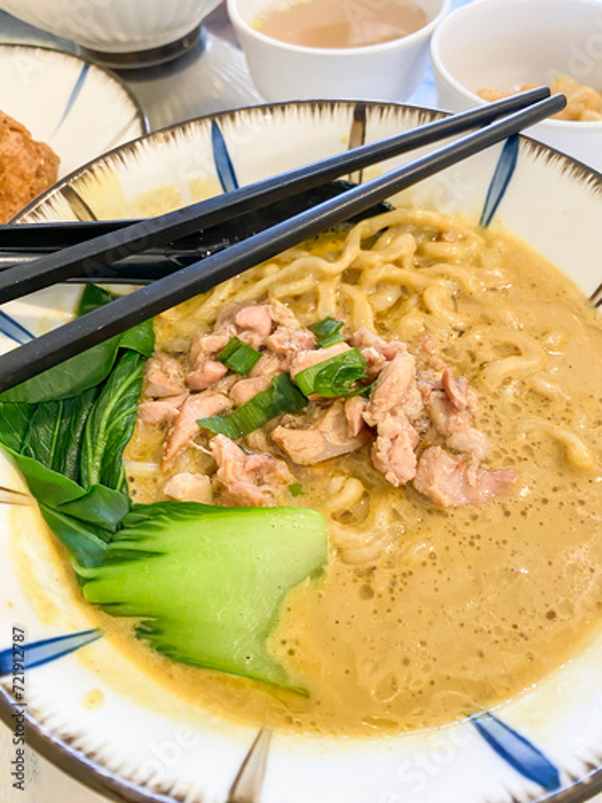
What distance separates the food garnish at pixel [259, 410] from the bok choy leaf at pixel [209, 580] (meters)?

Somewhere around 0.060m.

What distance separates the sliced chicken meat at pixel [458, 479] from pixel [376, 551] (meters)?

Somewhere around 0.032m.

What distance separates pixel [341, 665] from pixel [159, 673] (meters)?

Somewhere around 0.048m.

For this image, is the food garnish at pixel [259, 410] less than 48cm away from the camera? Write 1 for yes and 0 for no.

1

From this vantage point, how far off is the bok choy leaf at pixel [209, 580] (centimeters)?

The camera is 24.1cm from the bok choy leaf at pixel [209, 580].

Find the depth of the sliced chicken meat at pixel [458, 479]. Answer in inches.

10.4in or so.

